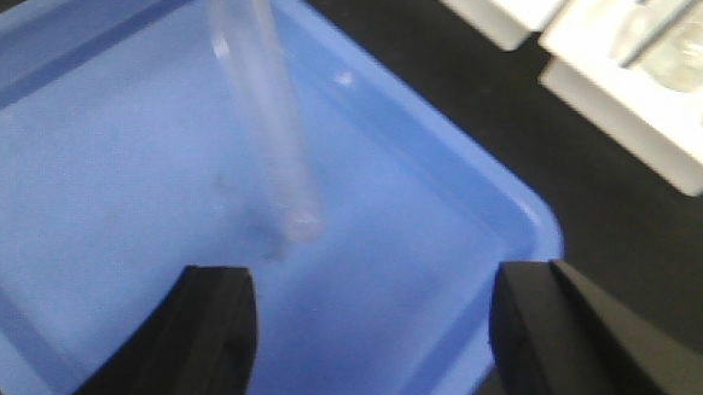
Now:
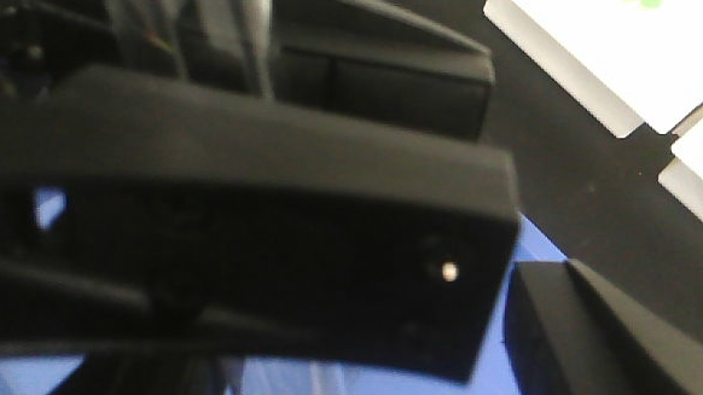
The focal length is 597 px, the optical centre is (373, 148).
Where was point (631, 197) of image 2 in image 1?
[518, 96]
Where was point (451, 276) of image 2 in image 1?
out of view
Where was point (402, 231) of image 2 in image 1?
out of view
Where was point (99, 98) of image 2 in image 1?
out of view
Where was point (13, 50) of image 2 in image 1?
out of view
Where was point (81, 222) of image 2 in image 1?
out of view
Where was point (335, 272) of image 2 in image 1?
out of view
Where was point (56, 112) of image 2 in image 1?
out of view
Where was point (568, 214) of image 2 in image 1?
[465, 111]
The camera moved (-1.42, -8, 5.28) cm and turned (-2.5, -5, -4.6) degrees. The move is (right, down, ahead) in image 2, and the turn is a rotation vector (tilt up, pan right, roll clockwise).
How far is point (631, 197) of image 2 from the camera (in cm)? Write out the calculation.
Match in image 1: (518, 96)
Lens distortion: small
Corrected for the turn = (518, 96) rotated by (2.5, 5, 4.6) degrees = (580, 82)
Shift in y = 82 - 197 = -115 px
Pixels from centre = 82 - 148 = -66 px
Depth = (focal length * move down - pixels from centre * move ahead) / shift = (597 * (-8) - (-66) * 5.28) / (-115) = (-4776 - (-348.48)) / (-115) = -4427.52 / (-115) = 38.5 cm
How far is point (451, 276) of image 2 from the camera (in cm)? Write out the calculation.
Match in image 1: out of view, so can't triangulate
Depth: about 6.0 cm
